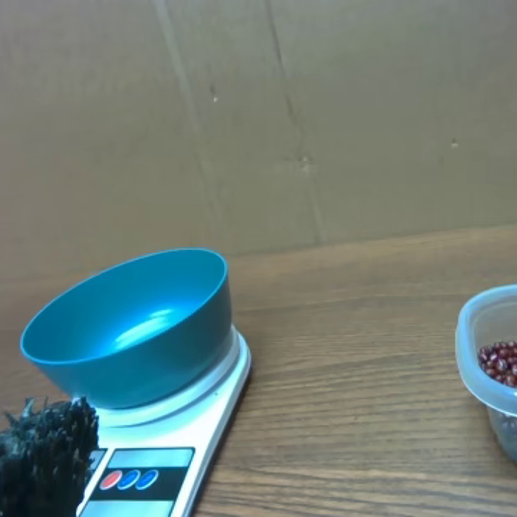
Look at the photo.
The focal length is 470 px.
Of the blue bowl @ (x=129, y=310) and the white scale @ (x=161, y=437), which do my fingertips lie closer to?

The white scale

